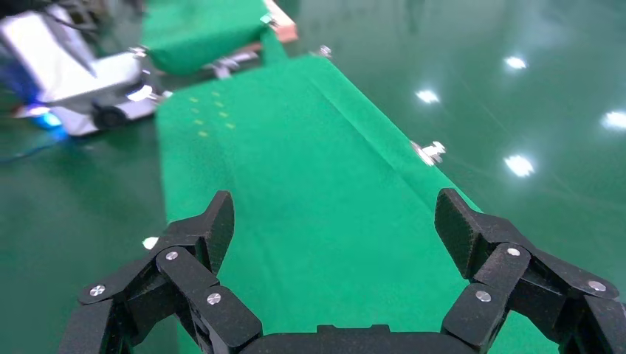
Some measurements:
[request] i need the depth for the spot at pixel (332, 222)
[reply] about 0.612 m
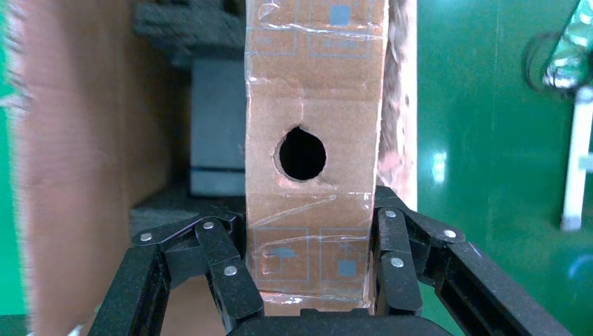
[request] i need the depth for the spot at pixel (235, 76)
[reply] about 0.478 m
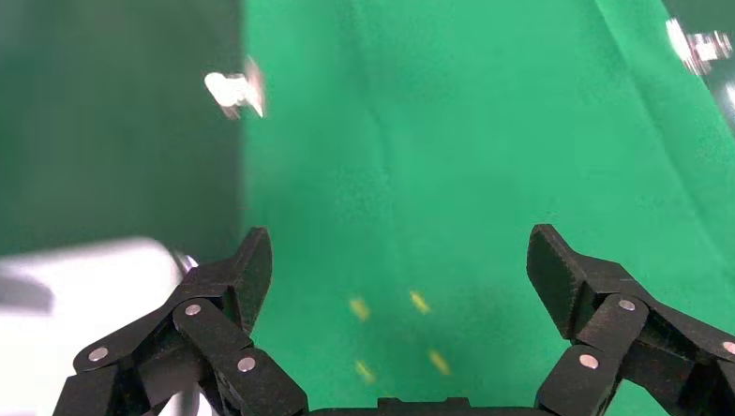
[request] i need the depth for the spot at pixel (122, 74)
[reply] about 0.588 m
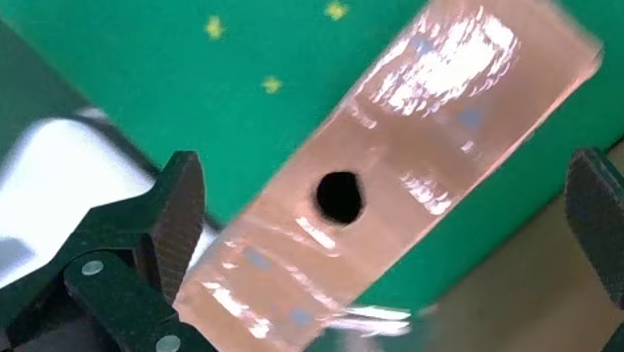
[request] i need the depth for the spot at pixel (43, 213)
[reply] about 0.544 m
